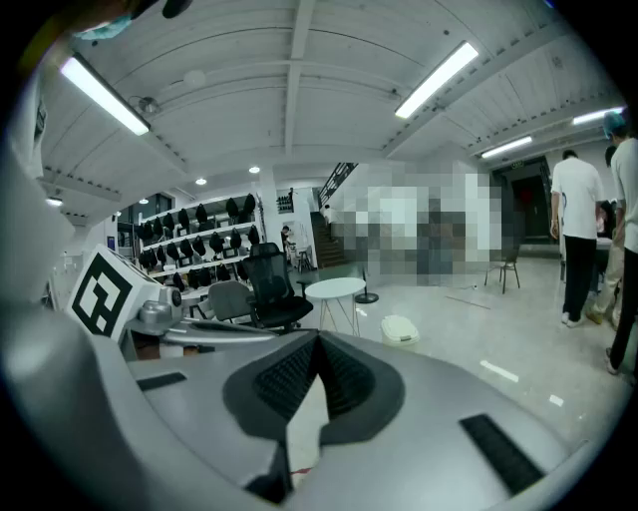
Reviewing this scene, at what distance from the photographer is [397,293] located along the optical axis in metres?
2.398

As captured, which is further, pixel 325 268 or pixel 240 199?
pixel 325 268

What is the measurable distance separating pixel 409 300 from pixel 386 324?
1.408m

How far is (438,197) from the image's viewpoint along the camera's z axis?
2937 millimetres

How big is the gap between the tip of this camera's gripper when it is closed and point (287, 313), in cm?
130.7

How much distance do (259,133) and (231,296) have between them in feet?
7.780

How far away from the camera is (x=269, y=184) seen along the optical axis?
92.12 inches

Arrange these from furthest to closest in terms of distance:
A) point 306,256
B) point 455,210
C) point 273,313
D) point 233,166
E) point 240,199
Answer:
1. point 306,256
2. point 455,210
3. point 233,166
4. point 240,199
5. point 273,313

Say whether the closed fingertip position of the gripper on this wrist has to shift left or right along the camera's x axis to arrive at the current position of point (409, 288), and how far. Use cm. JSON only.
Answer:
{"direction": "right", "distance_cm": 160.2}

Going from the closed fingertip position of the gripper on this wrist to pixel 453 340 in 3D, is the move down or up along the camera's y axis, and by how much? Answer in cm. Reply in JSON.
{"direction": "down", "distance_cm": 71.7}

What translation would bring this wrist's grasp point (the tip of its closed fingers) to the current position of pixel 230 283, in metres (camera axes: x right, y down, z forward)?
(-0.947, 0.233, 1.304)

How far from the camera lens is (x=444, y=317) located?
4.555 ft

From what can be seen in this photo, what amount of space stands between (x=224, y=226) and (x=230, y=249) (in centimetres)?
35.9

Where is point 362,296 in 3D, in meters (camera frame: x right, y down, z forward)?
(0.685, 0.697, 2.492)

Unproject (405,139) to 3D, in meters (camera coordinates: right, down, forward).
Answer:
(1.485, -2.105, 2.096)

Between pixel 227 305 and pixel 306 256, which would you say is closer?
pixel 227 305

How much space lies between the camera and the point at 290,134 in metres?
1.839

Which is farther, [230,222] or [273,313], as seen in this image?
[230,222]

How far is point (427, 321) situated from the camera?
1421 millimetres

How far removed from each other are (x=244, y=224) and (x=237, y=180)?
464.9cm

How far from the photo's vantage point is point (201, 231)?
182.3cm

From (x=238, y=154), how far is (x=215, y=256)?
180.2cm

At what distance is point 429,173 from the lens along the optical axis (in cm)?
299.1

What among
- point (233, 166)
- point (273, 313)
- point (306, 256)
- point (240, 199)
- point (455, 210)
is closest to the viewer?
point (273, 313)

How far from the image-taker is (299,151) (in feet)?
7.732

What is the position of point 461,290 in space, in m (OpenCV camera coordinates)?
(2.213, 0.552, 1.869)

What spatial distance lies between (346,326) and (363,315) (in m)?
0.333
